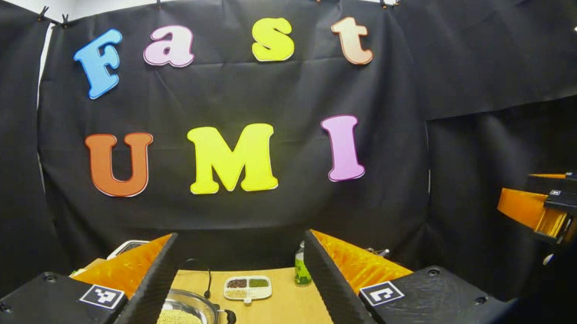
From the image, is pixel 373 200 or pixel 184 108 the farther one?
pixel 373 200

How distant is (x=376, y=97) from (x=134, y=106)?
0.993m

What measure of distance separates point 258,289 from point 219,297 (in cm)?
12.7

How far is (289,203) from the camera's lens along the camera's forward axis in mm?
932

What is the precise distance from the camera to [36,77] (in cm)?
58.2

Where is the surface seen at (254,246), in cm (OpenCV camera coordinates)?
(-11.9, 38.2, 91.0)

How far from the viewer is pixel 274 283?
0.739 m

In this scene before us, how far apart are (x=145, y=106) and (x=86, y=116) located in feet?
0.937

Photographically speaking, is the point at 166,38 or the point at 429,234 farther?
the point at 429,234

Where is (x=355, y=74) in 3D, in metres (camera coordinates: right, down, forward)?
(0.298, -0.406, 0.962)

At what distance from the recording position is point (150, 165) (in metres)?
0.824

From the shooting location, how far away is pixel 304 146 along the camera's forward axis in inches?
37.20

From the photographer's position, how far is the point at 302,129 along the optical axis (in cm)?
94.5

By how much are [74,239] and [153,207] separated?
0.473 metres

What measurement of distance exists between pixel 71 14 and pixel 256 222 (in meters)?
1.607

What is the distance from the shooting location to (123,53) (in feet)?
2.513

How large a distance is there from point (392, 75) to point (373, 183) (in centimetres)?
52.3

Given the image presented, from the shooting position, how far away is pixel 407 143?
0.954m

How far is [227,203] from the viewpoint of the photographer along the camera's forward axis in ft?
2.903

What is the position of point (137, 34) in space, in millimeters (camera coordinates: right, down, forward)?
(-634, -618, 773)

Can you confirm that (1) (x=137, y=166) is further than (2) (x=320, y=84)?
No
